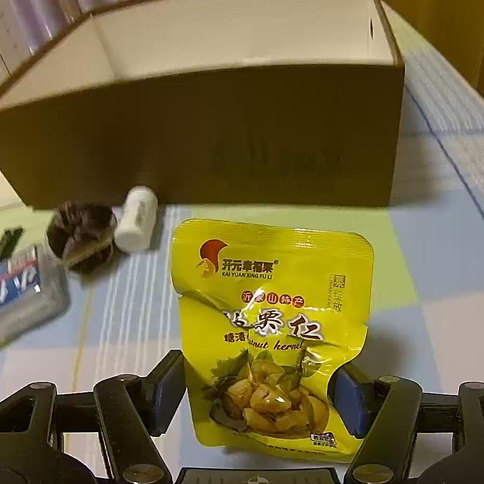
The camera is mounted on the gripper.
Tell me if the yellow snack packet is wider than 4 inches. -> no
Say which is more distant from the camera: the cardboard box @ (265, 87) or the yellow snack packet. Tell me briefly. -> The cardboard box, by depth.
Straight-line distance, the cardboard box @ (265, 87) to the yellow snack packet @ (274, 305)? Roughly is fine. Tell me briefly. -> That's roughly 5 inches.
